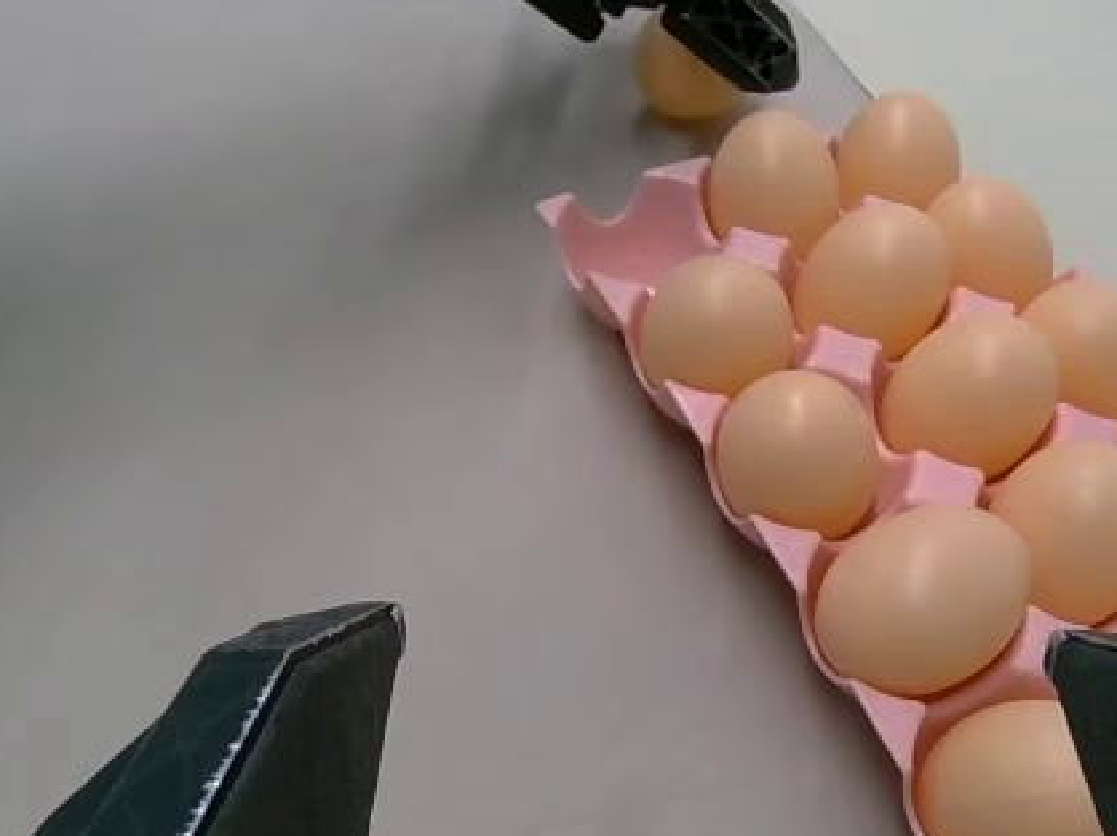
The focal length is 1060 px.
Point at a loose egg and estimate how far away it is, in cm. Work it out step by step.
Location: (685, 73)
Endpoints: (637, 50), (715, 118)
Apparent span = √((715 − 637)² + (118 − 50)²) = 103 px
Physical span ≈ 3.6 cm
Depth = focal length × physical span / apparent span = 1060 × 3.6 / 103 = 37.0 cm
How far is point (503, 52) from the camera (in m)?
0.396
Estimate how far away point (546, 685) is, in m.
0.252
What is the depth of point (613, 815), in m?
0.234
